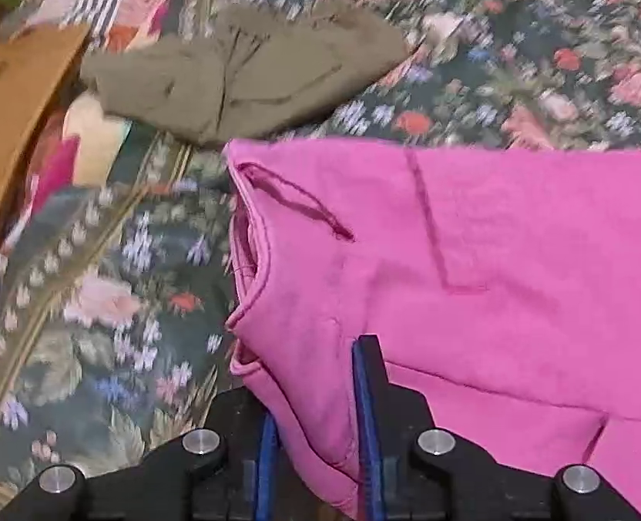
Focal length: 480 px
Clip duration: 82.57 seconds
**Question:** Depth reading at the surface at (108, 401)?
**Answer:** The camera is 248 mm from the surface at (108, 401).

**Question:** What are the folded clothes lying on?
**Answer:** A floral fabric cover

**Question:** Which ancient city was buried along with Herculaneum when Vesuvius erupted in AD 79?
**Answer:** Pompeii

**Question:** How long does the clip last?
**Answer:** The clip lasts 82.57 seconds.

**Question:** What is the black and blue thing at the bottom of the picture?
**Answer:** A gripper with two jaws

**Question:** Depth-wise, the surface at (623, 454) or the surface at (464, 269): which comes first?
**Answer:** The surface at (623, 454) sits closer.

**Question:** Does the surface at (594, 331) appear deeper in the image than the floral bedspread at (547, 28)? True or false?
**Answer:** false

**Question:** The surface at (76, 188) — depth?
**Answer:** About 336 mm from the camera.

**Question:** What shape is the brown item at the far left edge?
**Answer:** The part in view is flat with a long, straight edge.

